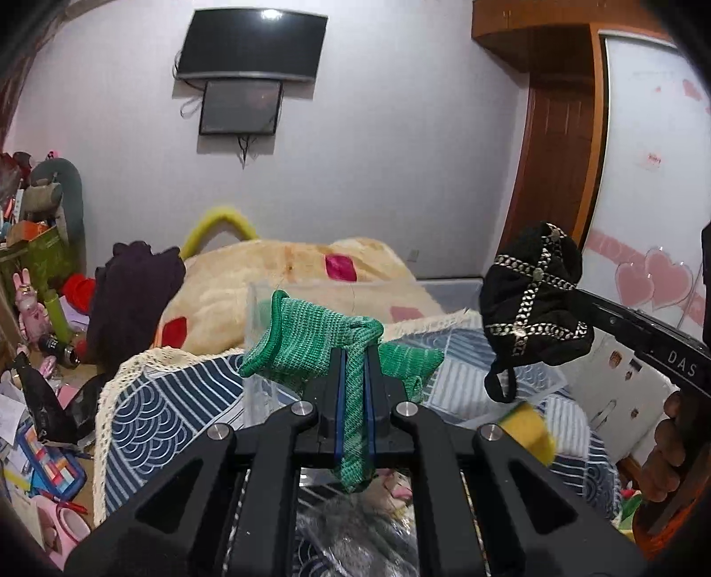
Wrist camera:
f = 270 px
(1) Looking at this photo, is the blue wave-patterned cloth at [146, 417] or the green knit glove at [319, 342] farther from where the picture was taken?
Solution: The blue wave-patterned cloth.
(2) How far is pixel [448, 372] from where the picture was taken?
Solution: 272 millimeters.
(3) How far away from the viewer does pixel [363, 158] sit?
Solution: 1468 millimeters.
(4) Of pixel [381, 381] and pixel [253, 395], which sits deeper in the scene?
Solution: Pixel [253, 395].
(5) how far away is pixel [429, 416] from the camera in this shot
Solution: 74 millimeters.
(6) Range to pixel [225, 119]?
Solution: 1026 millimeters.
(7) what is distance of pixel [457, 225] to the camera
Solution: 1990 millimeters.
